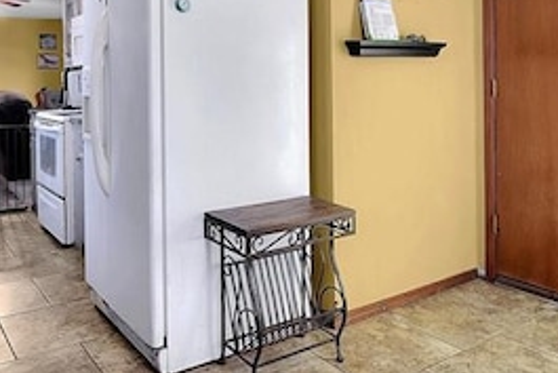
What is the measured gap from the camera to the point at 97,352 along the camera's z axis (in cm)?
281

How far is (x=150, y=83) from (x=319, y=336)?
150 cm

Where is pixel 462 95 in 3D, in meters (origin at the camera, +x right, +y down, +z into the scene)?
(1.15, -0.58, 3.46)

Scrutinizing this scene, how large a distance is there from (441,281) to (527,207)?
0.67 metres

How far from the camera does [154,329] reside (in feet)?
8.42

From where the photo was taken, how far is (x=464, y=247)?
3.62 meters

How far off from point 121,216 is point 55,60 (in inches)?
396

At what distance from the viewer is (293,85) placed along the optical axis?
2737 mm

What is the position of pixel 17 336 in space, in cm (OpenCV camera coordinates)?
(-128, 70, 298)

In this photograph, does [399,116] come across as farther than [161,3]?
Yes

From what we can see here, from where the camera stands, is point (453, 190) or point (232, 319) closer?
point (232, 319)

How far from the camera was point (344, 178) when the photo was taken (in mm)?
2954

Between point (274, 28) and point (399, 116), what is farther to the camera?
point (399, 116)

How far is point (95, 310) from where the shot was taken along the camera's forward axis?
325 centimetres

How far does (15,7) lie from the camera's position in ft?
31.9

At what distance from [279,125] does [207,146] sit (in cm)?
39

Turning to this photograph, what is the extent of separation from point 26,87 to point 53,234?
829 cm

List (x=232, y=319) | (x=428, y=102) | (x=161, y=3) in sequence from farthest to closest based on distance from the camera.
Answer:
(x=428, y=102)
(x=232, y=319)
(x=161, y=3)

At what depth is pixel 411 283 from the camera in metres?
3.35

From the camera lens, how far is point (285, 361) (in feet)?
9.00

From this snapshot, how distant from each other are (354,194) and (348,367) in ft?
2.69

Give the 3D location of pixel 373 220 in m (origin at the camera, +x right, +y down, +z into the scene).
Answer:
(0.51, 0.15, 3.11)

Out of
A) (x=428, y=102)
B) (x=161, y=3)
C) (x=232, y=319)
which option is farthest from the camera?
(x=428, y=102)
